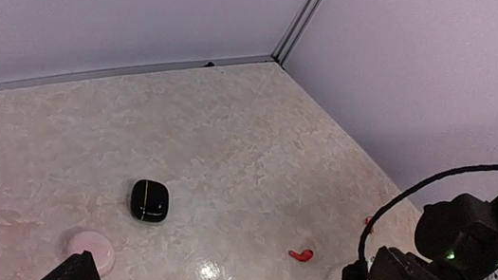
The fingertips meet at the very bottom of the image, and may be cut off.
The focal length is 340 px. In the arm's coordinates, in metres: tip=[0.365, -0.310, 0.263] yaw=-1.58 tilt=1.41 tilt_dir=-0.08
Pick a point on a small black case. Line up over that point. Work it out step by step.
Small black case: at (149, 202)
Spot straight below the gripper: below the picture
Gap right in the picture ≈ -0.003 m
Gap up in the picture ≈ 0.187 m
Picture right, in the arm's axes = (cos(yaw), sin(yaw)) = (cos(-1.58), sin(-1.58)) = (-0.009, -1.000)
Picture up, in the arm's axes = (-sin(yaw), cos(yaw)) = (1.000, -0.009)
Move = gap right * picture right + gap up * picture up = -0.003 * (-0.009, -1.000) + 0.187 * (1.000, -0.009) = (0.187, 0.001) m
Target = tip + move = (0.365, -0.310) + (0.187, 0.001) = (0.552, -0.309) m
Distance to move = sqrt(0.187^2 + 0.001^2) = 0.187 m
Lined up before moving (within 0.02 m)? 0.187 >= 0.02, so no
